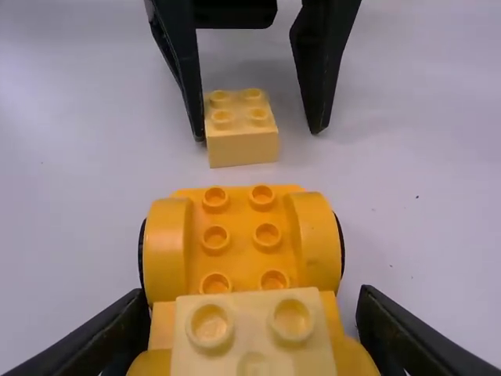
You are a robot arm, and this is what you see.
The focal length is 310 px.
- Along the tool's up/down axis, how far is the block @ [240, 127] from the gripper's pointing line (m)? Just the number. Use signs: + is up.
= 0.038
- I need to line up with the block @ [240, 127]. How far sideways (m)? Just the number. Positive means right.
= -0.006
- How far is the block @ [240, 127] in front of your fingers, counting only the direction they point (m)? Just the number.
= 0.068
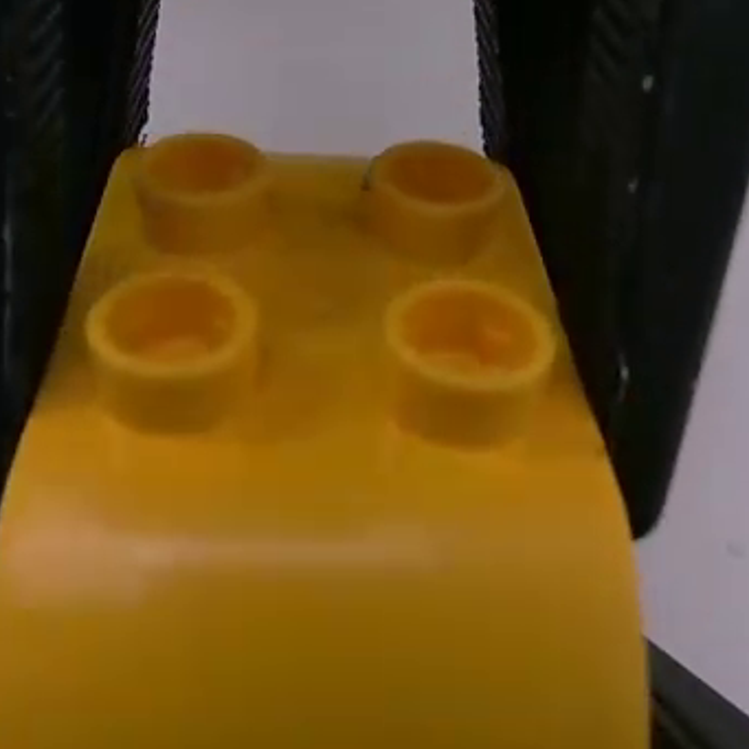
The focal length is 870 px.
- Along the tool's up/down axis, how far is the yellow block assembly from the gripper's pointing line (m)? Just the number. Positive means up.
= 0.040
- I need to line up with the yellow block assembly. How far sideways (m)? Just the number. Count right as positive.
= 0.001
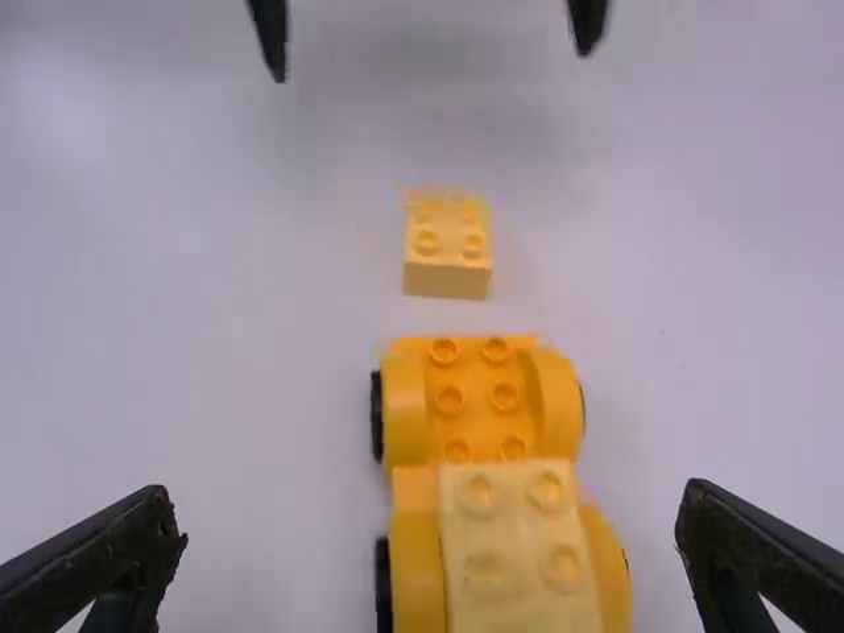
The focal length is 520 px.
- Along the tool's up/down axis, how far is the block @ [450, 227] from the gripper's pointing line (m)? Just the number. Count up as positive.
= 0.021
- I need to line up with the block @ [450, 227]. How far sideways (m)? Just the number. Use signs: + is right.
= 0.009
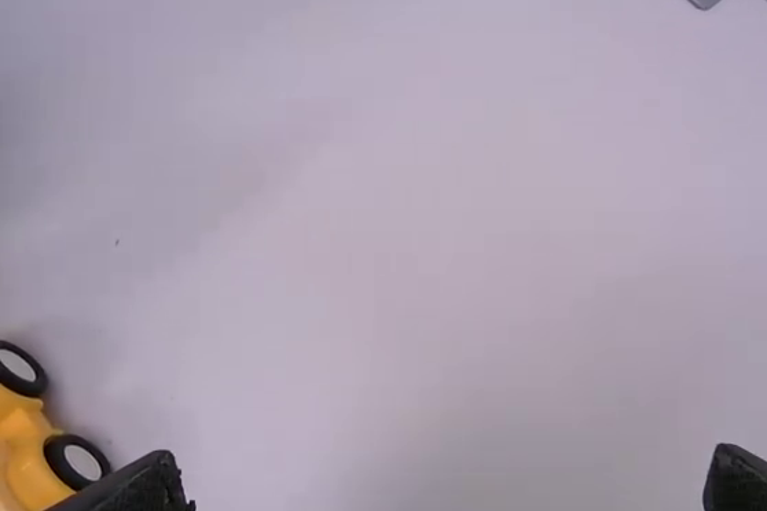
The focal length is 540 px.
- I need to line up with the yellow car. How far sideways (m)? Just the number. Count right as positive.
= -0.136
